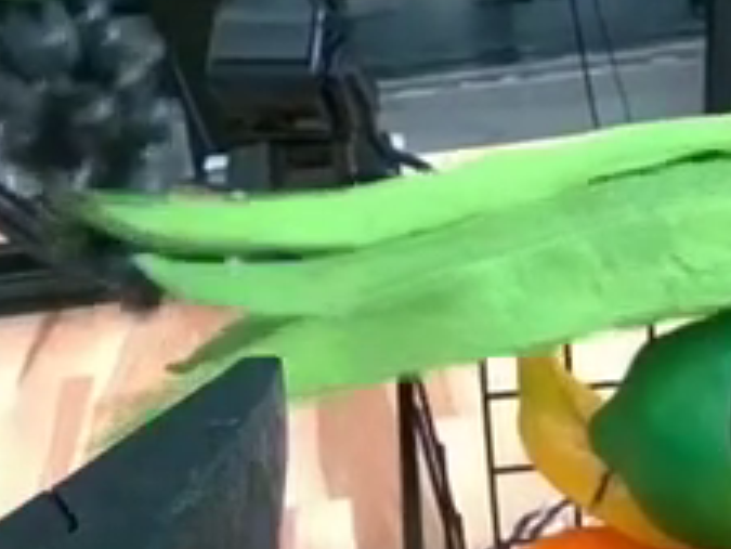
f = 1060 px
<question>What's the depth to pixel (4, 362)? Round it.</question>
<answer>around 0.6 meters</answer>
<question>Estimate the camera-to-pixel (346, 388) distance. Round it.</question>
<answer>around 0.3 meters</answer>
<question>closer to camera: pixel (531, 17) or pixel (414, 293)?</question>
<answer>pixel (414, 293)</answer>
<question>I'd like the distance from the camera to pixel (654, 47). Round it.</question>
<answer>around 3.5 meters</answer>
